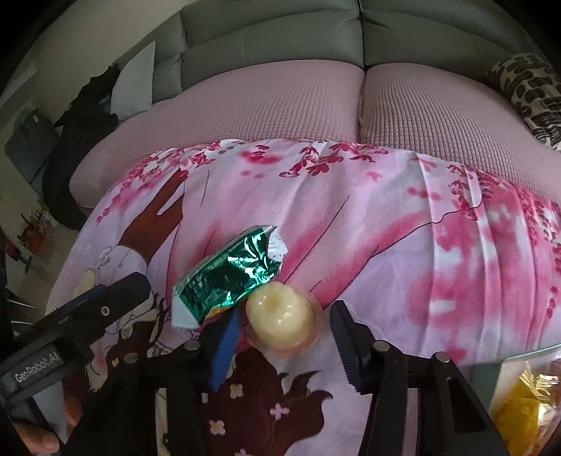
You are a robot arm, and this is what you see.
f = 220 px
Query: Taking the pink floral cartoon cloth at pixel (441, 255) as reference, does the green foil packet lie to the right or left of it in the picture?
Result: Left
Query: Considering only width, is the green foil packet too wide to pass between fingers opened to 47 millimetres? (Y/N)
Result: N
